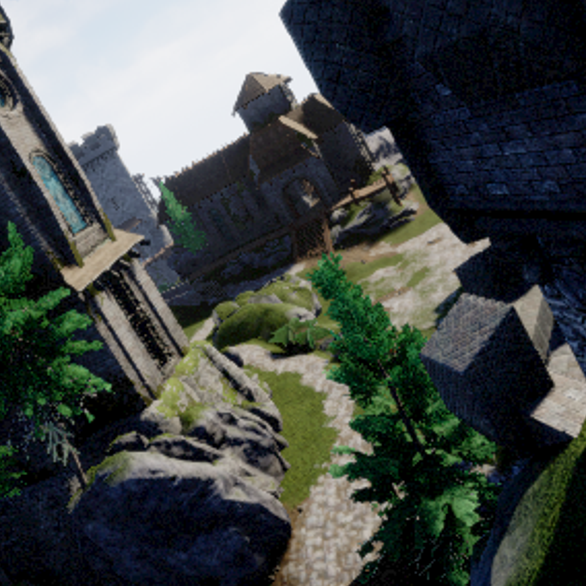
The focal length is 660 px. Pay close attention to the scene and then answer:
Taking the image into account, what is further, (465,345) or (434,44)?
(465,345)

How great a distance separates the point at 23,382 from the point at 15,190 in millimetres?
8748

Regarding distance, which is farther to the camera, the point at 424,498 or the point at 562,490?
the point at 424,498

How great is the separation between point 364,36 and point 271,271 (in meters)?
51.7

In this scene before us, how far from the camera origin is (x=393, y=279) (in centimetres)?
4915

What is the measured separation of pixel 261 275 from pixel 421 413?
42.4 m

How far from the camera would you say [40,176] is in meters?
25.9

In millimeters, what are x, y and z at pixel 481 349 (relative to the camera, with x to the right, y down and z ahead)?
(2724, 847, 10954)

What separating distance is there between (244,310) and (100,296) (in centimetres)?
1994

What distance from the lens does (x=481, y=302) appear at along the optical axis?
11.7 meters

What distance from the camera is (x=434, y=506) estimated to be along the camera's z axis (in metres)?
18.1

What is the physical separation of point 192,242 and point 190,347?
36239 millimetres

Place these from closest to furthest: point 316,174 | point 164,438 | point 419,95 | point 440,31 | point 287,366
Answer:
1. point 440,31
2. point 419,95
3. point 164,438
4. point 287,366
5. point 316,174

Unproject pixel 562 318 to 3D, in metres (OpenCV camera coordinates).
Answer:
(3.19, 0.30, 9.11)

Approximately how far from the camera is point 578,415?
10540 millimetres

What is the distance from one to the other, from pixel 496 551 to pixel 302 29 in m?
7.68

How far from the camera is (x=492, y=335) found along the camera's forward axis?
36.0ft

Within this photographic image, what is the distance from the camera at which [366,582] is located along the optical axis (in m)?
20.7

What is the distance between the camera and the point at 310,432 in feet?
98.7

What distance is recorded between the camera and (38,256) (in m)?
24.5

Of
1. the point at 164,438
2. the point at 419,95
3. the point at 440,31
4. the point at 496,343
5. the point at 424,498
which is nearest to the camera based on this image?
the point at 440,31

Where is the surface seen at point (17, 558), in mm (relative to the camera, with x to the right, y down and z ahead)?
(-11389, 10965, 25768)

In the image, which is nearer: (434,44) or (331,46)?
(434,44)
